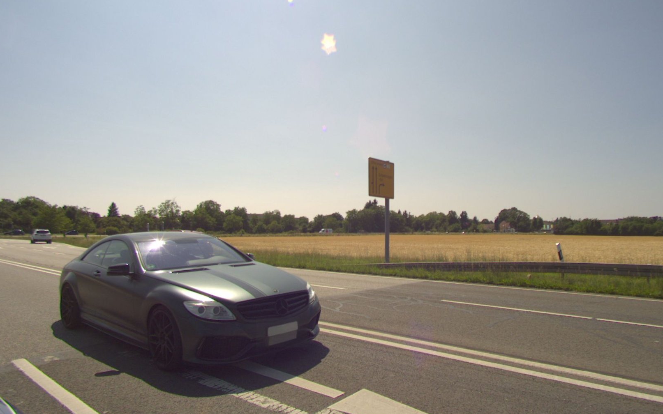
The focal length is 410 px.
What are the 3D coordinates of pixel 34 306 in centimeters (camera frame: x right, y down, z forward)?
(-583, 191, 823)

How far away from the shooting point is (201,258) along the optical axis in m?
6.76

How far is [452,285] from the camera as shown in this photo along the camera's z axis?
12.1m

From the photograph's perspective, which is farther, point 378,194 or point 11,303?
point 378,194

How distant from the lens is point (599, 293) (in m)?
10.1

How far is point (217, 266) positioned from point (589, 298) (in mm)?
8364

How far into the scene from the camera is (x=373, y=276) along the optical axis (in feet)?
48.5

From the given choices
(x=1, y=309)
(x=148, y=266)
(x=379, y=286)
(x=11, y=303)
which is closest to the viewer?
(x=148, y=266)

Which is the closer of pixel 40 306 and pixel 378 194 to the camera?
pixel 40 306

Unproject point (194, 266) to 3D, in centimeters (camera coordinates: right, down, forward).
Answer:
(-196, 84, 594)

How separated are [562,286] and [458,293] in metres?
3.14

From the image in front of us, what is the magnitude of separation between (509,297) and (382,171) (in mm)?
11681

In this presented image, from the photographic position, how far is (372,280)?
13612 mm

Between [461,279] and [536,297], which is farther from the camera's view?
[461,279]

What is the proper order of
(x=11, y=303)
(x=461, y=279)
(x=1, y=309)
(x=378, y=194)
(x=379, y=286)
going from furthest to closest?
(x=378, y=194)
(x=461, y=279)
(x=379, y=286)
(x=11, y=303)
(x=1, y=309)

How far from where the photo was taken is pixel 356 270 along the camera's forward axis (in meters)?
15.5

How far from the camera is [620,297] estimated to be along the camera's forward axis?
934 centimetres

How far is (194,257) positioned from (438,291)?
620cm

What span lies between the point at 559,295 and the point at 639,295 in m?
1.97

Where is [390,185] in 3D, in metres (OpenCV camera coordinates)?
(3.03, -1.10, 20.84)

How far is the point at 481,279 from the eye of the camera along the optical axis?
1226 cm

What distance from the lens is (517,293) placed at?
10.2m

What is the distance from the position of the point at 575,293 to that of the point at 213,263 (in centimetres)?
891
